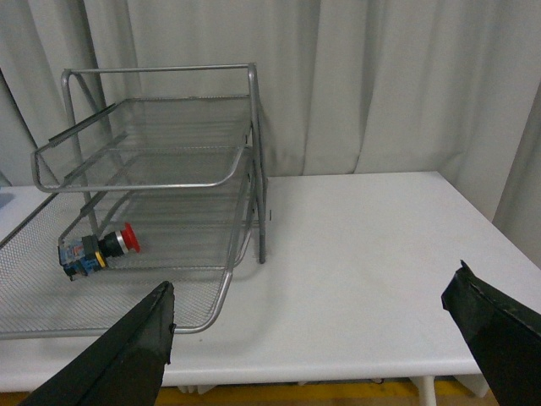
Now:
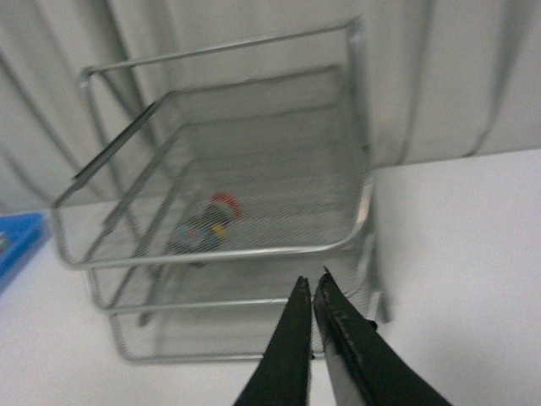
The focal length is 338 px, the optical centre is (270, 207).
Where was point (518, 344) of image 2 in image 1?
[339, 277]
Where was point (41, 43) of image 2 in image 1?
[31, 49]
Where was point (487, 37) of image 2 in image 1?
[351, 89]
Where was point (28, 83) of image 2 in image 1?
[12, 76]
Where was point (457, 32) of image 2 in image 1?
[331, 83]
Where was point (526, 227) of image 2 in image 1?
[371, 218]
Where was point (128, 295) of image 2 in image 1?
[75, 231]
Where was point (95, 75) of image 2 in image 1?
[72, 76]
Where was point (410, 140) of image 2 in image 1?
[305, 156]
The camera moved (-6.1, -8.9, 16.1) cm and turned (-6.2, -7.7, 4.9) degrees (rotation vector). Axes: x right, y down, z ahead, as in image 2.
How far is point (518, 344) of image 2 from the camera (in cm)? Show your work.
Same point in image 1: (339, 277)
Lens distortion: small
With the camera's turn undone = (339, 277) rotated by (6.2, 7.7, -4.9) degrees = (391, 233)
Parallax in x = 391 - 518 = -127 px
Pixels from centre = 391 - 270 = 121 px
Depth = (focal length · move right - pixels from centre · move ahead) / parallax = (338 · (-6.1) - 121 · 16.1) / (-127) = (-2061.8 - 1948.1) / (-127) = -4009.9 / (-127) = 31.6 cm
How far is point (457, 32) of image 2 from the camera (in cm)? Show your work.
Same point in image 1: (331, 83)
Lens distortion: small
With the camera's turn undone = (331, 83) rotated by (6.2, 7.7, -4.9) degrees = (370, 27)
Parallax in x = 370 - 457 = -87 px
Pixels from centre = 370 - 270 = 100 px
Depth = (focal length · move right - pixels from centre · move ahead) / parallax = (338 · (-6.1) - 100 · 16.1) / (-87) = (-2061.8 - 1610) / (-87) = -3671.8 / (-87) = 42.2 cm
